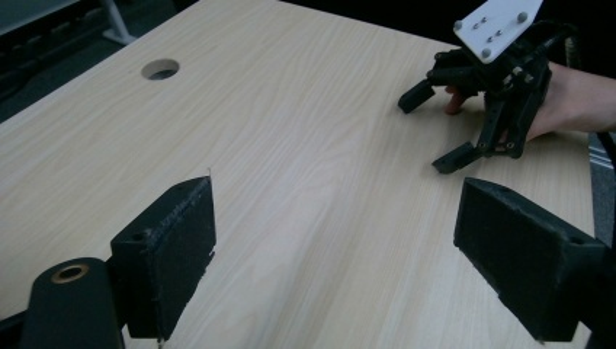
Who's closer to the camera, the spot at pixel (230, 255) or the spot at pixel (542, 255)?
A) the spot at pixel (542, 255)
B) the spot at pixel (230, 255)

A

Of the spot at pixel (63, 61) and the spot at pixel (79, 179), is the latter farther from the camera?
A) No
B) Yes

A

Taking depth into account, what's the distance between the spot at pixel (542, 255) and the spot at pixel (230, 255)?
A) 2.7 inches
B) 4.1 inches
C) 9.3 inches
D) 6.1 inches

C

